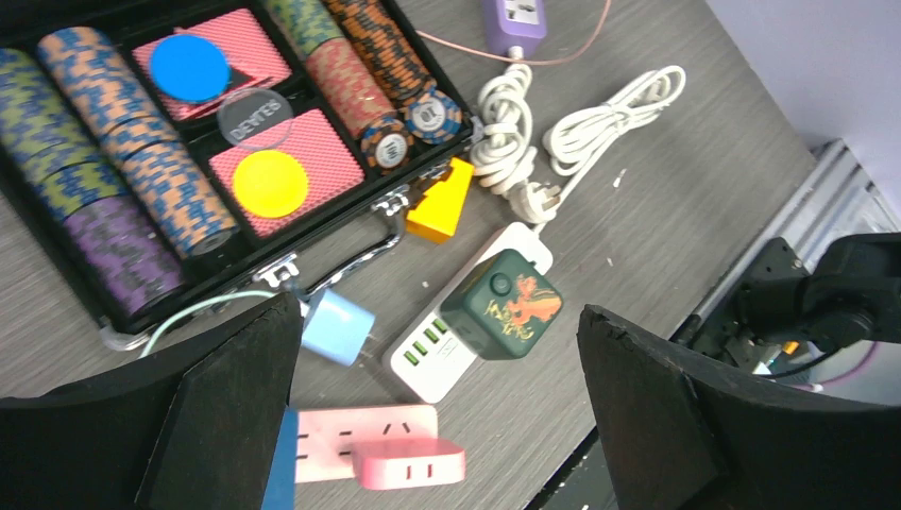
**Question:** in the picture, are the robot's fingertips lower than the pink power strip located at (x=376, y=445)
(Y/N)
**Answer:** N

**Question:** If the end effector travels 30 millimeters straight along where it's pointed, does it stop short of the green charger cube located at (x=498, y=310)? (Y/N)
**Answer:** Y

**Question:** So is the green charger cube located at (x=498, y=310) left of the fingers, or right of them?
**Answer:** right

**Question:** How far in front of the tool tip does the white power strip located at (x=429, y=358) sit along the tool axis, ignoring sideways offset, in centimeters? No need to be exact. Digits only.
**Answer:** 8

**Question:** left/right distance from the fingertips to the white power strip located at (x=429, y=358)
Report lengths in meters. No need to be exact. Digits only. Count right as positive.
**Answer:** -0.01

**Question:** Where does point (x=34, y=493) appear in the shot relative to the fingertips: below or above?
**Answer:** below

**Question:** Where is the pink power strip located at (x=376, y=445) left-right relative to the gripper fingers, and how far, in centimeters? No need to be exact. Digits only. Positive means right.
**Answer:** -4

